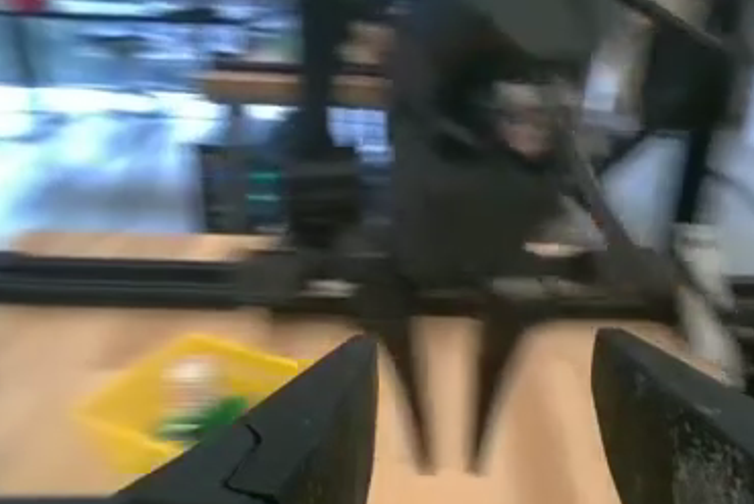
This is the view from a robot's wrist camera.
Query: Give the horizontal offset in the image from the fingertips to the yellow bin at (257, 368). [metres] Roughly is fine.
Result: left 0.15
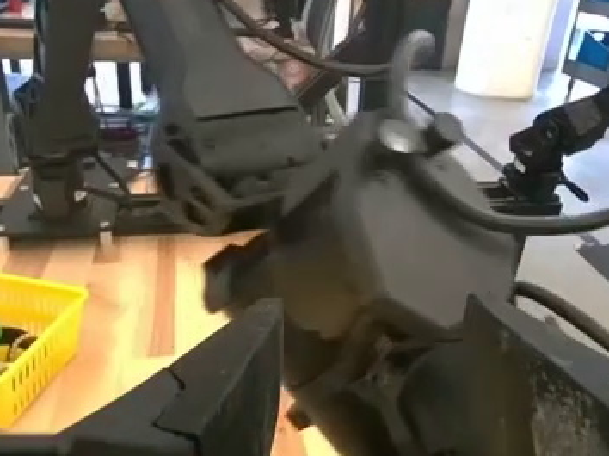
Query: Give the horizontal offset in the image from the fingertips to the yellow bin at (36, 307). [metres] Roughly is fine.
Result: left 0.26
